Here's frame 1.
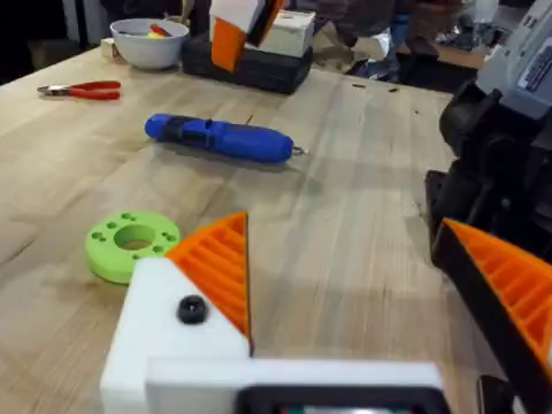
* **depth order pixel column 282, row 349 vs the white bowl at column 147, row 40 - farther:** The white bowl at column 147, row 40
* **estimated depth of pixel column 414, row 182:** 58.2 centimeters
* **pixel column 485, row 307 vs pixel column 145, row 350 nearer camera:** Pixel column 145, row 350
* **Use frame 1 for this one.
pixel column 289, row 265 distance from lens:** 41.5 centimeters
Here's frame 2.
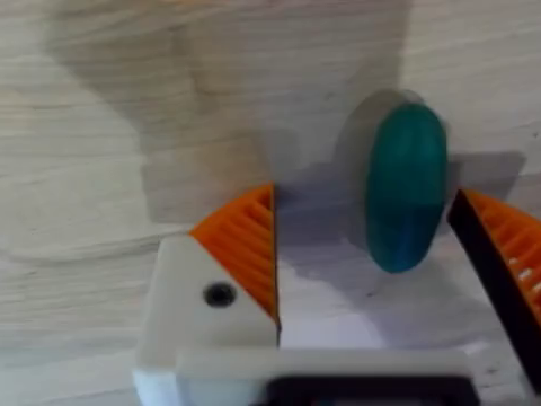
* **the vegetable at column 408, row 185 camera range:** 17.7 centimeters
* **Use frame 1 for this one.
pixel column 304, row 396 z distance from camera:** 10.6 centimeters
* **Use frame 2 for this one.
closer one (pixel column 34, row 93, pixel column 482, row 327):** Pixel column 34, row 93
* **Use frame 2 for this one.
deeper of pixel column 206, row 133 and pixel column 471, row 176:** Pixel column 471, row 176
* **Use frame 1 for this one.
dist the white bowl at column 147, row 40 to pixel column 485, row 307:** 75.3 centimeters
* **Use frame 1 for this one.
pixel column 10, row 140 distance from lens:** 54.2 centimeters
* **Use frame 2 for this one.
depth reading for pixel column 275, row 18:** 13.9 centimeters
